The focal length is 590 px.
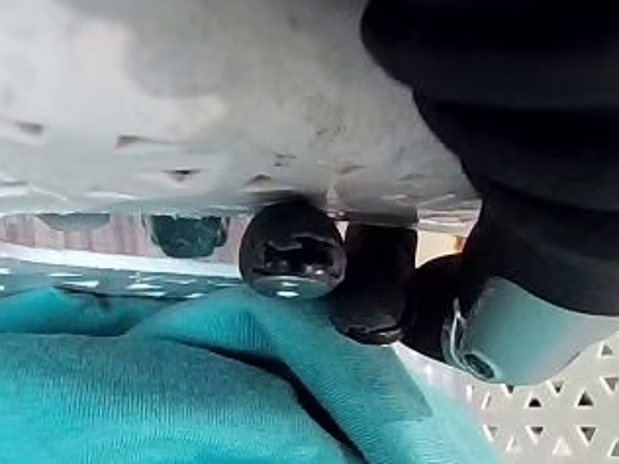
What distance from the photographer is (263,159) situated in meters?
0.080

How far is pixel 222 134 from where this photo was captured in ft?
0.234

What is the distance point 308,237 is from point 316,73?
0.082ft

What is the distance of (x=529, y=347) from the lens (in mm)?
85

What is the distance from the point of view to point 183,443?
0.317ft

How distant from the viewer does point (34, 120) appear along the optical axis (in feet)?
0.200

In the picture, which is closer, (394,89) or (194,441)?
(394,89)

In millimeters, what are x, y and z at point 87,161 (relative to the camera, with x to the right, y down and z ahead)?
(-28, -9, 74)

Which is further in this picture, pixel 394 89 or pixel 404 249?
pixel 404 249

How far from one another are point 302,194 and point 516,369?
0.043 metres

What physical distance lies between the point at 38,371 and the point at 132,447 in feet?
0.066

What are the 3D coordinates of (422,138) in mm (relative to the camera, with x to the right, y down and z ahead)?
(15, -12, 79)

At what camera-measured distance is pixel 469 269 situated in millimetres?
87

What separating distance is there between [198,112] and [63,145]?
0.016m

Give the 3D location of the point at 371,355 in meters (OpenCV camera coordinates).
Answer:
(0.011, 0.022, 0.103)

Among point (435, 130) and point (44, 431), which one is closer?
point (435, 130)

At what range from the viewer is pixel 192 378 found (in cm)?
10.1

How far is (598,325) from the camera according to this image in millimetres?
78

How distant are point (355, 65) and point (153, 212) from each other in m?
0.040

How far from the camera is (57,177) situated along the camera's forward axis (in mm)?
78
